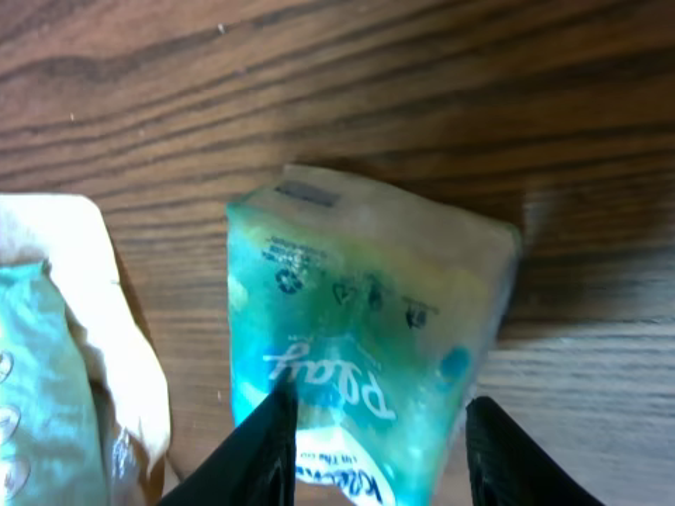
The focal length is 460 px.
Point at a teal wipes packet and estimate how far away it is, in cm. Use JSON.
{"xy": [371, 271], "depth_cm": 7.8}
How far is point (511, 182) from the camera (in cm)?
8.6
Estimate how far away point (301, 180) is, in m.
0.093
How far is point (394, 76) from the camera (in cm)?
8.5
